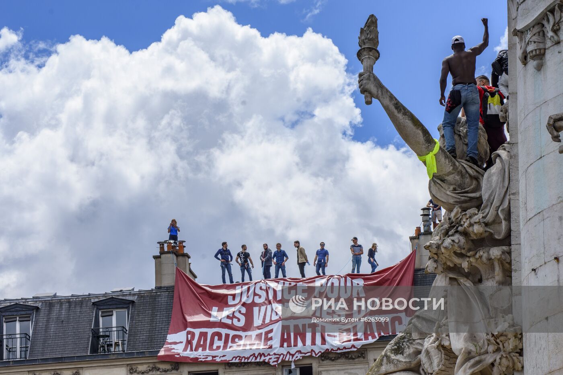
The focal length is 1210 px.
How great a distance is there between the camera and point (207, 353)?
46625mm

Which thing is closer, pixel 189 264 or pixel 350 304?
pixel 350 304

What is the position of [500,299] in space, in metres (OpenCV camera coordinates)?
(2.53, 1.30, 13.91)

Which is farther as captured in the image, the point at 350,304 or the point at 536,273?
the point at 350,304

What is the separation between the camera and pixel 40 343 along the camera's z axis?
1941 inches

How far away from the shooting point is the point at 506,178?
1417 cm

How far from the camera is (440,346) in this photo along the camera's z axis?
47.8ft

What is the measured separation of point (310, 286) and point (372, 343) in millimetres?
3199

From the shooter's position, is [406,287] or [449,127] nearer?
[449,127]

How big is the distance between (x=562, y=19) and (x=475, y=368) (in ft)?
13.1

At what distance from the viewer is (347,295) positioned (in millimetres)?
45844

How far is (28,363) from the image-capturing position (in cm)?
4834

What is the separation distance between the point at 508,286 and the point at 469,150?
2303 mm

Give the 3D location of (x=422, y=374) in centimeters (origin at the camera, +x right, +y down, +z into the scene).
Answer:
(176, 234, 1502)

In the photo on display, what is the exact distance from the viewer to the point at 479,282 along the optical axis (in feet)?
47.2

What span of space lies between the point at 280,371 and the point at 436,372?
32407mm

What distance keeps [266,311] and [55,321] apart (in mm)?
9411

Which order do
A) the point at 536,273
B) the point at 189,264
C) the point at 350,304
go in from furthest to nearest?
1. the point at 189,264
2. the point at 350,304
3. the point at 536,273

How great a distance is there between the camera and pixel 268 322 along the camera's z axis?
46156 mm

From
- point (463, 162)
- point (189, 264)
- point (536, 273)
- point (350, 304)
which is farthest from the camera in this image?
point (189, 264)

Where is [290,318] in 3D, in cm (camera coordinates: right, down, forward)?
(35, 500, 4597)

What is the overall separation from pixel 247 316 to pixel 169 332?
3378 millimetres

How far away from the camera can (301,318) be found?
4606 centimetres
